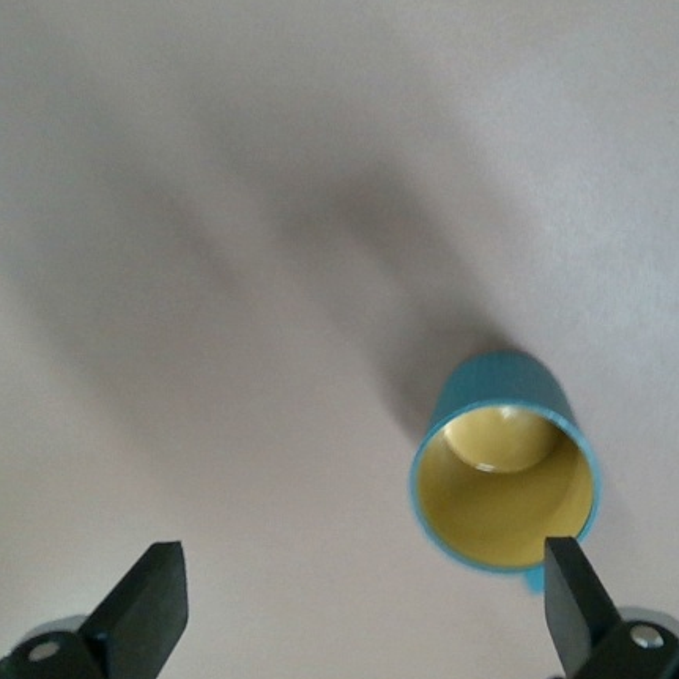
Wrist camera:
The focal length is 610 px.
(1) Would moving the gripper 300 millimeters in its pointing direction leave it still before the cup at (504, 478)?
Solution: nope
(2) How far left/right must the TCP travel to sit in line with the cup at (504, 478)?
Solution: 7 centimeters to the right
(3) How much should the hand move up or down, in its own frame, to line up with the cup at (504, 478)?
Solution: 4 centimeters down
